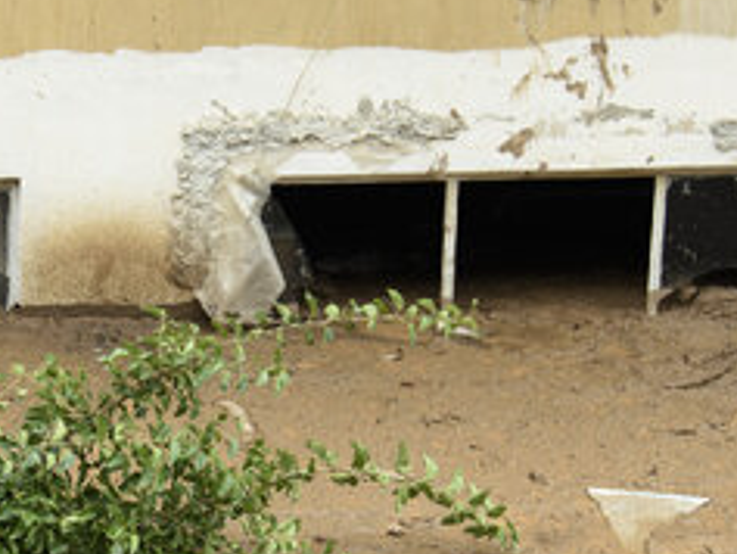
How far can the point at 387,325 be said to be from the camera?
30.5ft

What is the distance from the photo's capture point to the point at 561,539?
23.5ft

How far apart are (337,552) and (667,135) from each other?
11.0ft

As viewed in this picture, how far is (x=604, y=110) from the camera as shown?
9065 millimetres

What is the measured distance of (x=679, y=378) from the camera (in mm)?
8911

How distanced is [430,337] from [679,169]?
1.50 meters

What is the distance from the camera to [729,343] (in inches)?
364

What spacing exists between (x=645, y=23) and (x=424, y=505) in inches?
115

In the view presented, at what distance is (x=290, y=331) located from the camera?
8.93m

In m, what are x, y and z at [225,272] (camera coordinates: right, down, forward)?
(-0.71, -0.02, 8.89)

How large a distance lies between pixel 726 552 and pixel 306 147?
9.37ft

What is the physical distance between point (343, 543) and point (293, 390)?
5.29 ft

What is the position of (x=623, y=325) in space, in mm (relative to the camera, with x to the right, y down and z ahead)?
(1282, 240, 9418)

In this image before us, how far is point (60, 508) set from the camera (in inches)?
231

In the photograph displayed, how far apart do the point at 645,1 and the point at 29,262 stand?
3278 millimetres

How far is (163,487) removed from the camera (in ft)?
19.9

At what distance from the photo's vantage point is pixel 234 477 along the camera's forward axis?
6.12 metres

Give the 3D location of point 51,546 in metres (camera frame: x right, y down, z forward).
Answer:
(-1.03, 0.87, 5.78)
